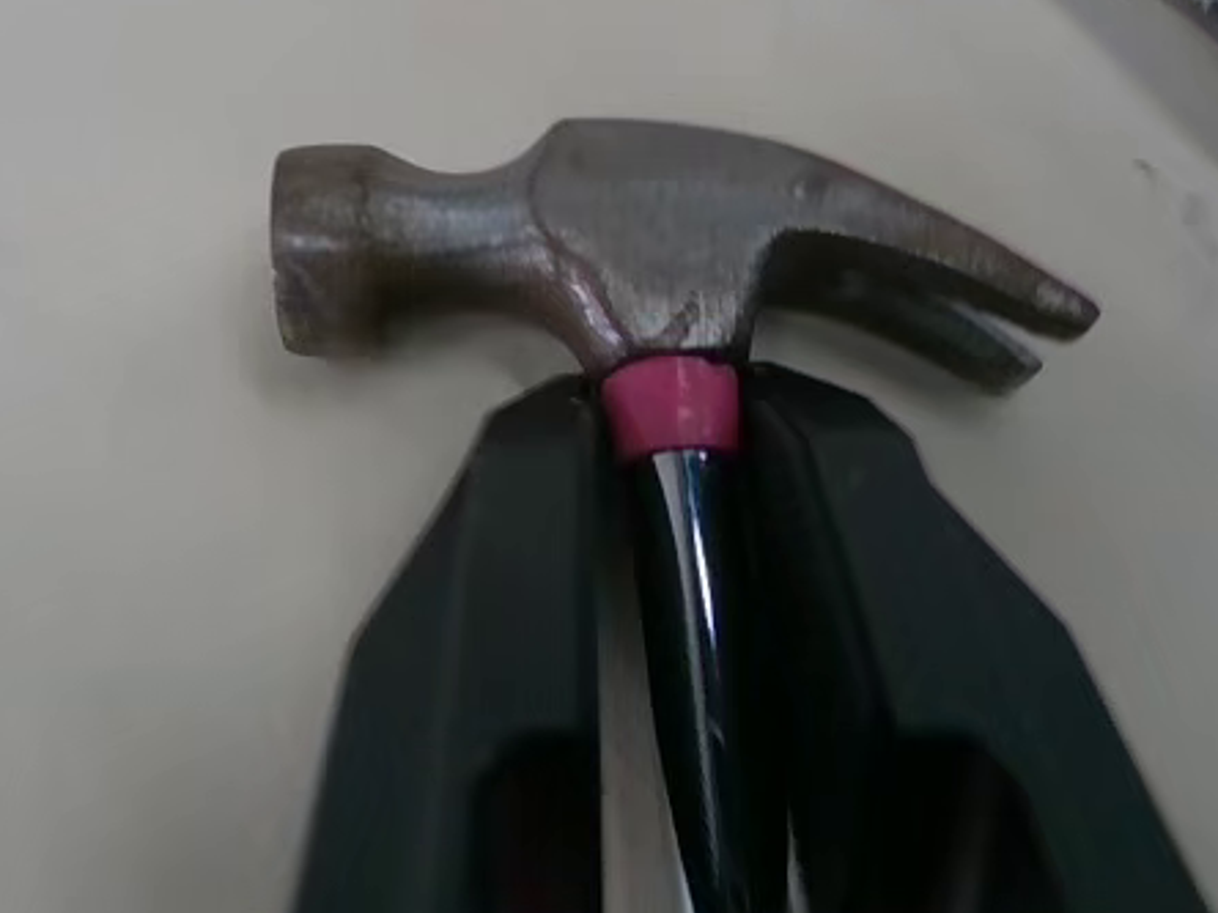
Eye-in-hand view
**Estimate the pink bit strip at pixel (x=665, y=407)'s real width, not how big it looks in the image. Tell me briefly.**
Around 0.4 in, I'd say.

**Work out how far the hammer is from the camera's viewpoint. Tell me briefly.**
Looks like 3.8 in.

